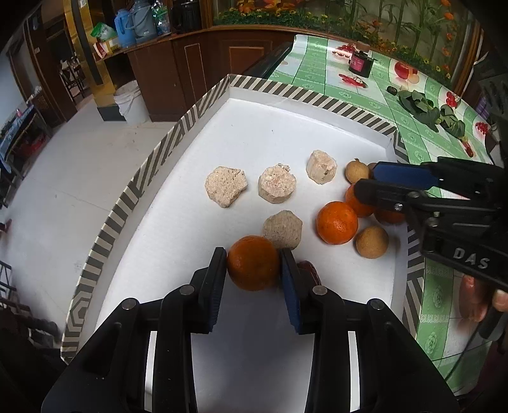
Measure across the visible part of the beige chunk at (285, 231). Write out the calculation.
Actual size ≈ 2.7 cm
Edges: (270, 216), (298, 244)
Apparent size = √((298 - 270)² + (244 - 216)²) = 40 px
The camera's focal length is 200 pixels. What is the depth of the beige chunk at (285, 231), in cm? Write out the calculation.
Depth = focal length × actual size / apparent size = 200 × 2.7 / 40 = 13.5 cm
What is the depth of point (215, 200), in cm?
14.5
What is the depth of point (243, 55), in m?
1.00
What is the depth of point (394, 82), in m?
0.36
